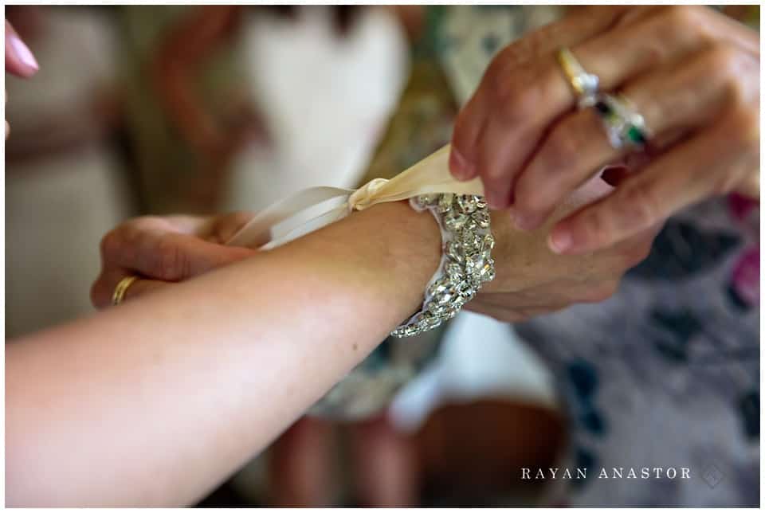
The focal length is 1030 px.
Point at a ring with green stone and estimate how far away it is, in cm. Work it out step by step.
Location: (621, 122)
Edges: (598, 94), (641, 146)
Size in the image = sqrt((641 - 598)^2 + (146 - 94)^2) = 67 px
True size ≈ 2.3 cm
Depth = focal length * true size / size in the image = 1030 * 2.3 / 67 = 35.4 cm
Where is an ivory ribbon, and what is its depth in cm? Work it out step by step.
Location: (348, 201)
Edges: (231, 237), (480, 180)
Size in the image = sqrt((480 - 231)^2 + (237 - 180)^2) = 255 px
True size ≈ 11.1 cm
Depth = focal length * true size / size in the image = 1030 * 11.1 / 255 = 44.8 cm
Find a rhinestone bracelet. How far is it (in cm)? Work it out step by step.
Location: (454, 258)
Edges: (435, 326), (470, 196)
Size in the image = sqrt((470 - 435)^2 + (326 - 196)^2) = 135 px
True size ≈ 5.6 cm
Depth = focal length * true size / size in the image = 1030 * 5.6 / 135 = 42.7 cm
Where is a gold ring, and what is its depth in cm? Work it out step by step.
Location: (578, 76)
Edges: (560, 48), (591, 97)
Size in the image = sqrt((591 - 560)^2 + (97 - 48)^2) = 58 px
True size ≈ 2.0 cm
Depth = focal length * true size / size in the image = 1030 * 2.0 / 58 = 35.5 cm
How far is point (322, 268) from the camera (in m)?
0.39
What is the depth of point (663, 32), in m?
0.35
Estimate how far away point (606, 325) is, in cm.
57.2
